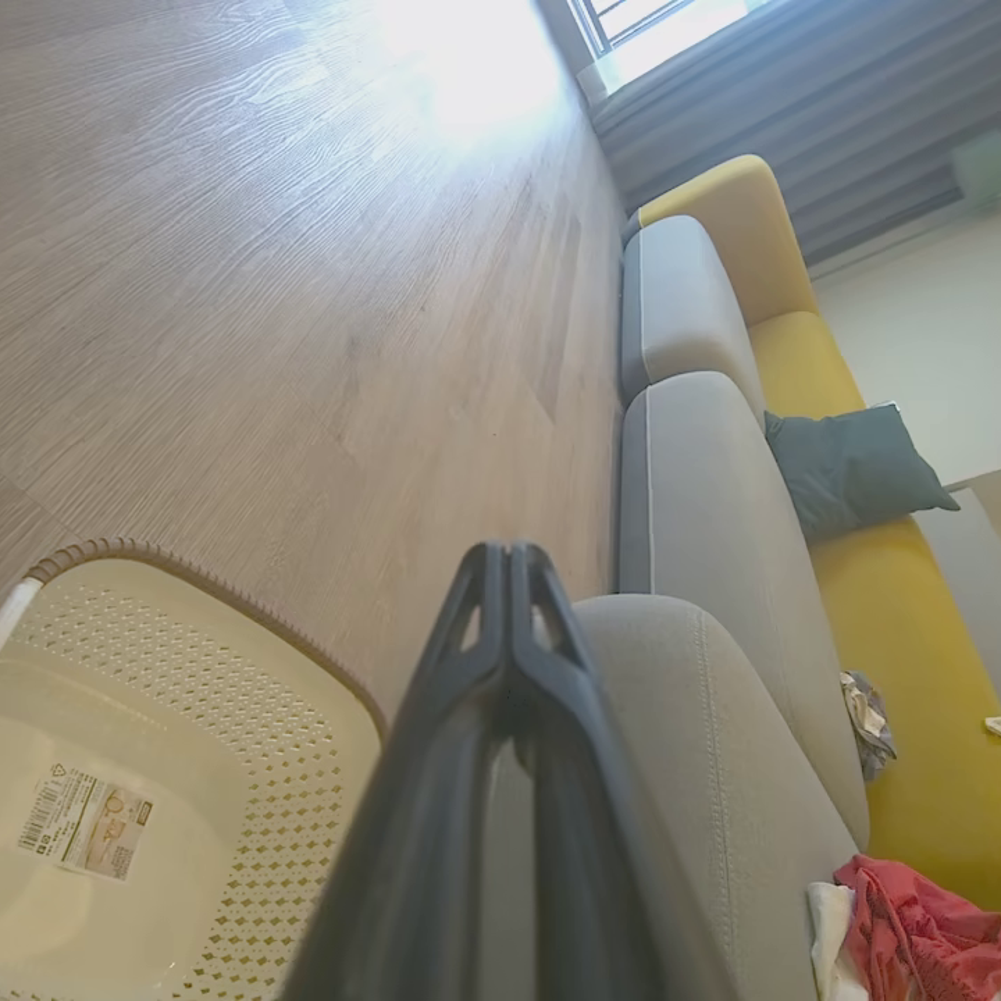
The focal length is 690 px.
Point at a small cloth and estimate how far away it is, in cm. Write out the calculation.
Pixel: (866, 706)
Edges: (857, 672), (881, 768)
Apparent span = √((881 − 857)² + (768 − 672)²) = 99 px
Real span ≈ 18.3 cm
Depth = focal length × real span ÷ apparent span = 690 × 18.3 ÷ 99 = 127.5 cm
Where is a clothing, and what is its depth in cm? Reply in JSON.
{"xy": [928, 940], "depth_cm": 55.7}
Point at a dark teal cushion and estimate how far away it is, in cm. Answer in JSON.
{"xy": [859, 481], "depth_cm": 186.2}
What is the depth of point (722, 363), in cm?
190.2
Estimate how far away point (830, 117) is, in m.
3.083
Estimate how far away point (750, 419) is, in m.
1.725
